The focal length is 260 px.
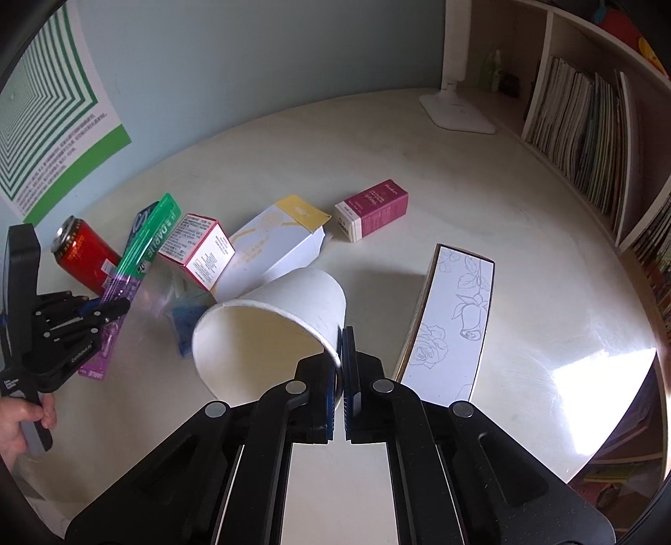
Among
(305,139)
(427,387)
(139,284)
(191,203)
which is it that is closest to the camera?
(427,387)

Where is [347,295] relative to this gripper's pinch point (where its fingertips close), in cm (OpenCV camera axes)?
(0.7, -1.8, 8.7)

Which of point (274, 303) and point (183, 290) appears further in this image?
point (183, 290)

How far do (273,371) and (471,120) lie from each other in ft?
1.54

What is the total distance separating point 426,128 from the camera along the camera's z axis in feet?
1.13

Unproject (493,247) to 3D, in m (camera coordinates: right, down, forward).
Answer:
(0.156, -0.025, 0.225)

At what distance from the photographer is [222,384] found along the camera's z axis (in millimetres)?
111

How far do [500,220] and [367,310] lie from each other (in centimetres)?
18.5

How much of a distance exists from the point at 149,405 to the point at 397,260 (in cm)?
27.9

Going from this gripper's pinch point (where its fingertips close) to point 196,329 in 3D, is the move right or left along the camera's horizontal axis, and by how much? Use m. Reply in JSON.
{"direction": "left", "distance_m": 0.066}

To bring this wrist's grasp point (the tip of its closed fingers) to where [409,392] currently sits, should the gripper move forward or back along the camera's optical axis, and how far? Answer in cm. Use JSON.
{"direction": "back", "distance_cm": 5.5}

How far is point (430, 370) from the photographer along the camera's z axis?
13.3 cm

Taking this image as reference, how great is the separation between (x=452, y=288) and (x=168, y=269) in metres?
0.29

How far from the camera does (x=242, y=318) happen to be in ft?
0.41

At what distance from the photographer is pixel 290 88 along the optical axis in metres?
0.40

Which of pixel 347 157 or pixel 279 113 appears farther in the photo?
pixel 279 113

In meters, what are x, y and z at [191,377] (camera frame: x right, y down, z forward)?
(-0.131, 0.093, 0.189)

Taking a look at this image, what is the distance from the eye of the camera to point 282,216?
0.22 m

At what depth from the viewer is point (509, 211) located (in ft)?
0.81

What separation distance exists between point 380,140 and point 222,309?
1.077 ft

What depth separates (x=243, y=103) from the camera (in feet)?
1.30

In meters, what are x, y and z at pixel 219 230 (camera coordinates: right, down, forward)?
(-0.090, -0.032, 0.179)

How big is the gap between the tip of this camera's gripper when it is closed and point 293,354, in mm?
34

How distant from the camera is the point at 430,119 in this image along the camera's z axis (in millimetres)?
363

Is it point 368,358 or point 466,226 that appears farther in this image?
point 466,226

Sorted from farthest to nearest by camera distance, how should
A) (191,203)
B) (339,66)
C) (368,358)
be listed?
(339,66) → (191,203) → (368,358)

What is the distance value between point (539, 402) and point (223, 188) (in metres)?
0.43
